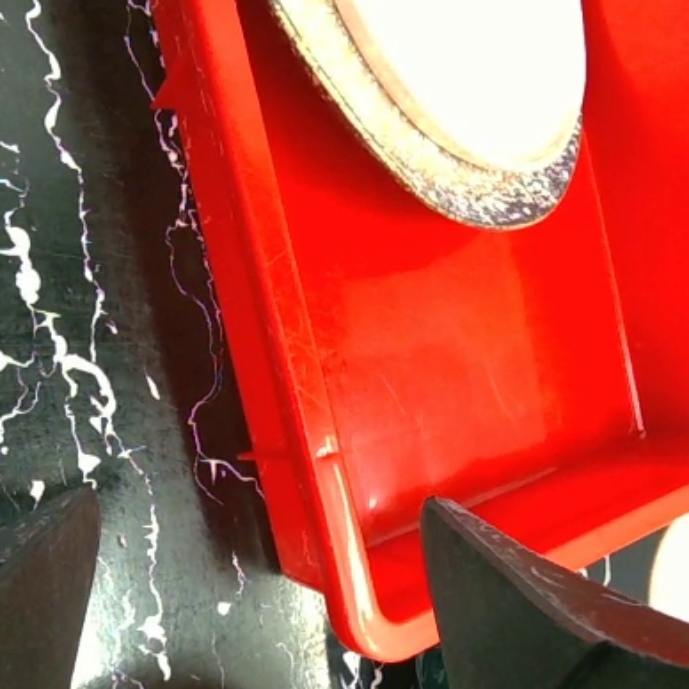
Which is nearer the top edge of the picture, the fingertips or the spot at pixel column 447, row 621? The fingertips are closer to the top edge than the spot at pixel column 447, row 621.
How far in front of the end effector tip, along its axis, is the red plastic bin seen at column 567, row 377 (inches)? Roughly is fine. 7 inches along the approach axis.
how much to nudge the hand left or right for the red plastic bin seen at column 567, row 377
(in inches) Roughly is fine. 7 inches right, approximately.
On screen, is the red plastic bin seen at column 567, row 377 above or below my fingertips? The red plastic bin seen at column 567, row 377 appears above the fingertips in the 2D image.
